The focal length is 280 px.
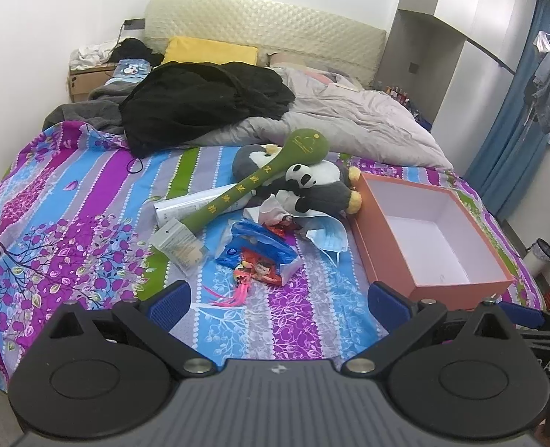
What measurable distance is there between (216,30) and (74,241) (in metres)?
1.796

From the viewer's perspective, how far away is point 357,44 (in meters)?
1.734

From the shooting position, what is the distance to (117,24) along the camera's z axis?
140.7 centimetres

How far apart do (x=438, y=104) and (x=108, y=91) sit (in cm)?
217.6

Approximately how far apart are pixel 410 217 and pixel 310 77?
3.008ft

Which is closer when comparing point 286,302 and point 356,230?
point 286,302

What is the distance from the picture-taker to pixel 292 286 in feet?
1.625

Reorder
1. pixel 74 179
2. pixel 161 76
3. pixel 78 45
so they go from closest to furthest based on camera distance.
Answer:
pixel 74 179 < pixel 161 76 < pixel 78 45

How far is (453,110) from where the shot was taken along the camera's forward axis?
173.4cm

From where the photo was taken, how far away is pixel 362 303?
46.0 centimetres

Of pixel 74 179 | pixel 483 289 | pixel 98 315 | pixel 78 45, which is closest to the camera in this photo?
pixel 98 315

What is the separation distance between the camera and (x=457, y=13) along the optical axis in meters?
1.148

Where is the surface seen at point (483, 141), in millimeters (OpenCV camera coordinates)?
(1946, -765, 1963)

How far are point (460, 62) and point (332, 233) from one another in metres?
1.942

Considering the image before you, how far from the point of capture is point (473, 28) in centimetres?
121.1

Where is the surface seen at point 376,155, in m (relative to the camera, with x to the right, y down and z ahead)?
(0.351, -0.234, 0.895)

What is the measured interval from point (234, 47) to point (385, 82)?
1258 mm

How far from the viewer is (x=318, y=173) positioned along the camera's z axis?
2.037 ft

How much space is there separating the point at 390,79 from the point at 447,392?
8.083ft

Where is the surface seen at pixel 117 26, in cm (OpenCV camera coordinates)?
(-119.1, -146.6, 141.5)

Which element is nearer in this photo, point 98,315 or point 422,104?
point 98,315

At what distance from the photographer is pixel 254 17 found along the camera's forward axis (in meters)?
1.553

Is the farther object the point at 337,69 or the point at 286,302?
the point at 337,69
